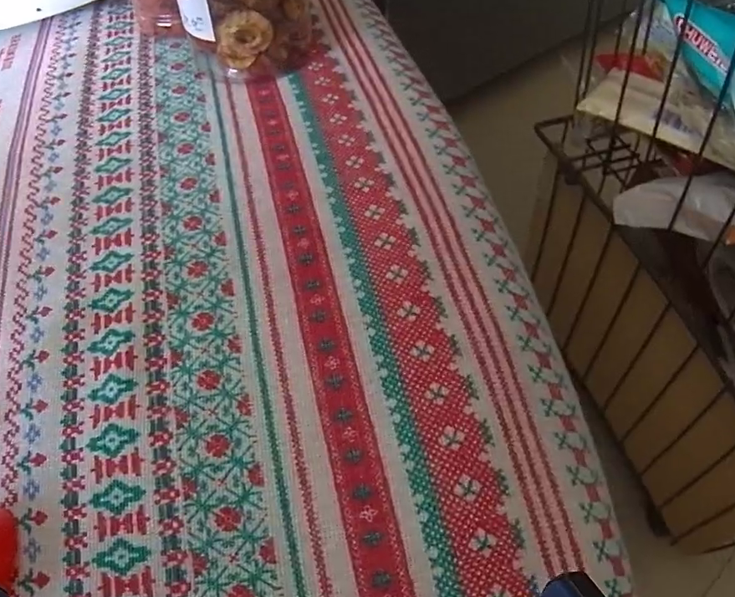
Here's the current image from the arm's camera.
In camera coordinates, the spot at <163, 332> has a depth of 7.6 inches.
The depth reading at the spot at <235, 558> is 5.9 inches.
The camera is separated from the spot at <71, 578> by 5.7 inches.
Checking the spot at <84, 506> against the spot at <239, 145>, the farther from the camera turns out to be the spot at <239, 145>.
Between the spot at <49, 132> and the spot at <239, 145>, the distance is 3.8 inches.
